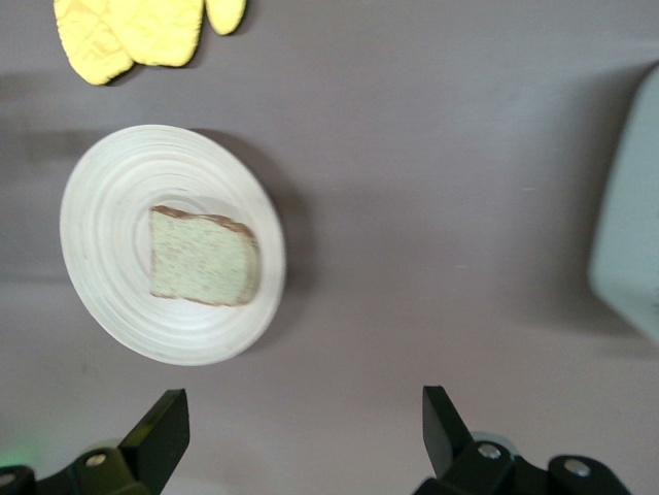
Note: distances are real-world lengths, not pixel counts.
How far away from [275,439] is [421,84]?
1.639ft

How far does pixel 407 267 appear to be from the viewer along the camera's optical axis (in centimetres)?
46.6

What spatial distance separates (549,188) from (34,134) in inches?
25.01

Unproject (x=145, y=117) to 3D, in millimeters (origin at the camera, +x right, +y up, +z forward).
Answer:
(-228, 161, 484)

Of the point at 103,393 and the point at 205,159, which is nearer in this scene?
the point at 205,159

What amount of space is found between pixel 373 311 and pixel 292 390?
16.2 centimetres

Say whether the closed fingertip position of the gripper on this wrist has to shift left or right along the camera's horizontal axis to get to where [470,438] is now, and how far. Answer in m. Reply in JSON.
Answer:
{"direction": "right", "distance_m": 0.051}

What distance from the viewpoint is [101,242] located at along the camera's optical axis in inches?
20.29

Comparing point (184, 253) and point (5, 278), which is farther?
point (5, 278)

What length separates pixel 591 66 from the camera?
380 mm

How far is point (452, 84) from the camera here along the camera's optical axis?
409 mm

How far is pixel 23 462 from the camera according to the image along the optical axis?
0.68 meters

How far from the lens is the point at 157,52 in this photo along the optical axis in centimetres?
44.2

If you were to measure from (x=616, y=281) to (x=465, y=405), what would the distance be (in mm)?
227

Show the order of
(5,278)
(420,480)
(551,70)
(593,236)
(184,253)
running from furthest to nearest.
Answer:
(5,278) → (420,480) → (184,253) → (593,236) → (551,70)

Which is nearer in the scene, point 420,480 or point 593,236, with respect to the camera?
point 593,236

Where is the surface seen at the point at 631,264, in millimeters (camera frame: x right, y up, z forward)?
(267, -14, 351)

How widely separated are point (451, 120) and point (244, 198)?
0.783 ft

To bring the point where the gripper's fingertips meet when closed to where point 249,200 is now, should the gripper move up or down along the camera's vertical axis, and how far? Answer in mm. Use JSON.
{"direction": "up", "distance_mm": 114}

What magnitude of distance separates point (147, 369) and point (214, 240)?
9.85 inches

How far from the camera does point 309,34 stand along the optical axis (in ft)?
1.39

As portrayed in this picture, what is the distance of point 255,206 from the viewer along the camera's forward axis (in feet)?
1.46

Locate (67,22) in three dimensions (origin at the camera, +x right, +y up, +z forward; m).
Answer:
(-0.304, 0.260, 0.454)

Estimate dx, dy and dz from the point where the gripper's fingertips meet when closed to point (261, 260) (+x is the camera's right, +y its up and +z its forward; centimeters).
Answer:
(-7.2, 4.7, 30.3)

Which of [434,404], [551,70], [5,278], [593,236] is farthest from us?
[5,278]

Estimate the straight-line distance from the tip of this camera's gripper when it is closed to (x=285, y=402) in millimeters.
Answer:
414

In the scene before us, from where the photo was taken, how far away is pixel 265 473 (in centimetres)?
58.3
